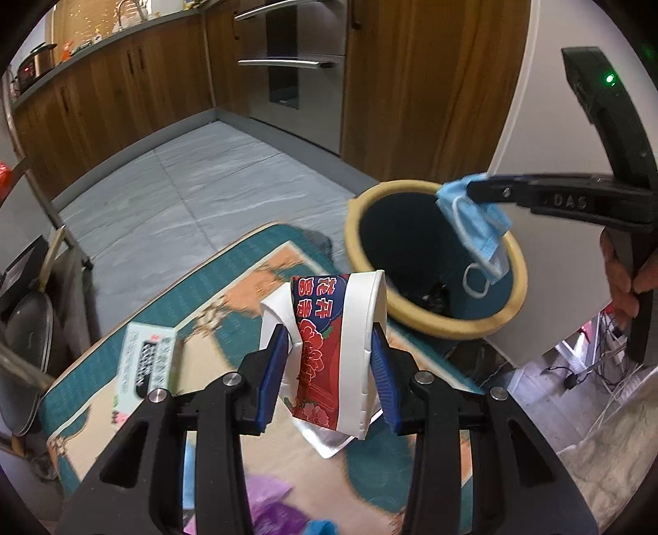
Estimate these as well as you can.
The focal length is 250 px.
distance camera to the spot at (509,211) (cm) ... 31.3
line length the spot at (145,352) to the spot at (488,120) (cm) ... 62.1
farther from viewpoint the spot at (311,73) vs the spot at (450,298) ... spot at (311,73)
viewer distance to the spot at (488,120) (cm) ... 33.3
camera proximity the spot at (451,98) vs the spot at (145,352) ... spot at (145,352)
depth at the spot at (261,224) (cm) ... 68.8
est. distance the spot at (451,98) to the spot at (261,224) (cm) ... 57.3
